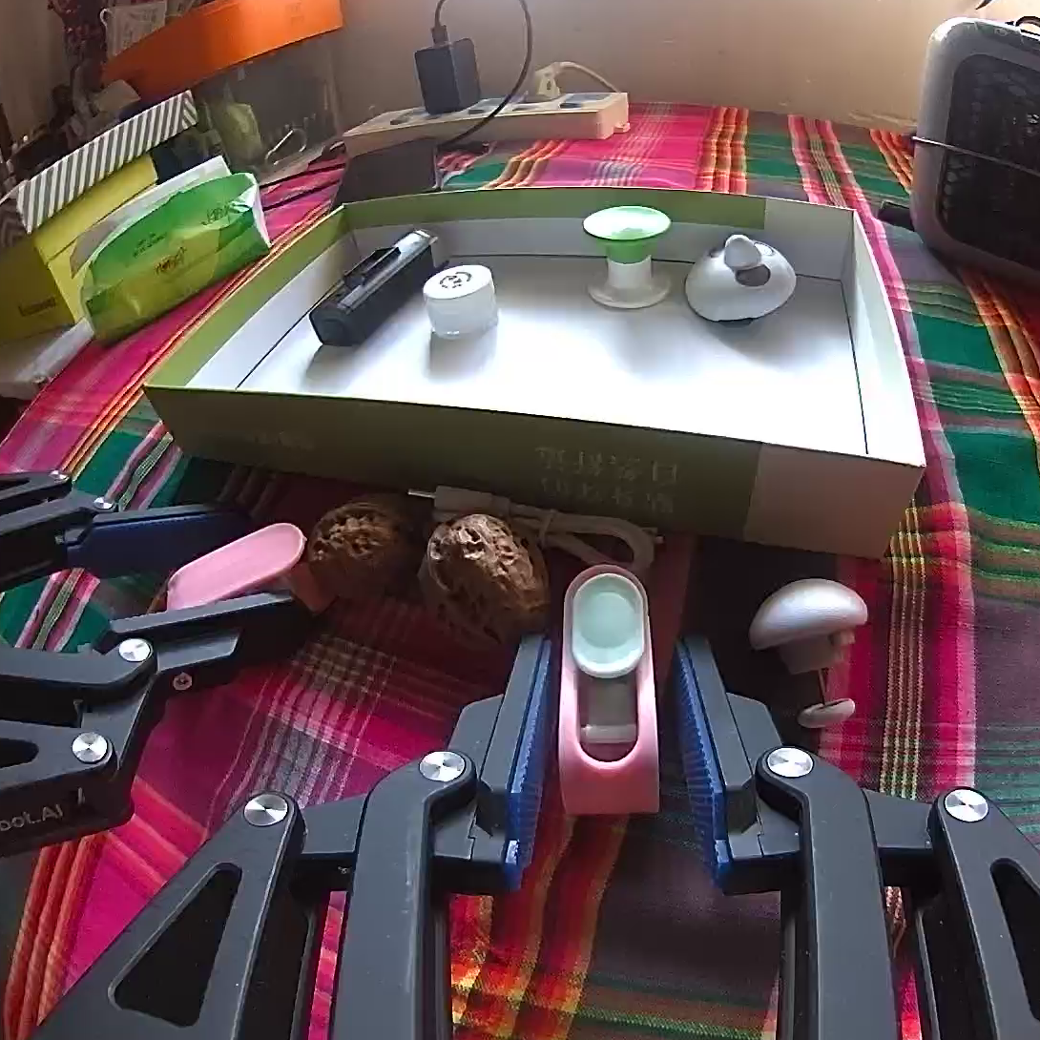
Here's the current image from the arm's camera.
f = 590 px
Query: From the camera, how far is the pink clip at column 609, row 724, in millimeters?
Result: 105 millimeters
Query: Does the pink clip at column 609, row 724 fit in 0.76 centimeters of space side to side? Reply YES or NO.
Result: NO
